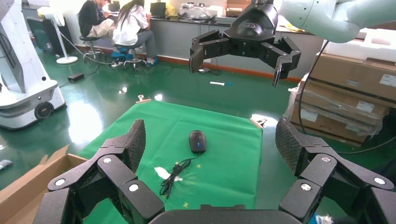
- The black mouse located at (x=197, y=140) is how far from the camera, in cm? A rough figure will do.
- It's 69 cm away.
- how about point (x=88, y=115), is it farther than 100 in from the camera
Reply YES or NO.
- NO.
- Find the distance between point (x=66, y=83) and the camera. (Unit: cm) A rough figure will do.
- I'd say 258 cm.
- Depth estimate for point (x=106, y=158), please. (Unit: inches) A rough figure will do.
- About 4 in.
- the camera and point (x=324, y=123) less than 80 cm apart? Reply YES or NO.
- NO.
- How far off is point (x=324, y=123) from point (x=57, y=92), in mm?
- That's roughly 2515 mm.
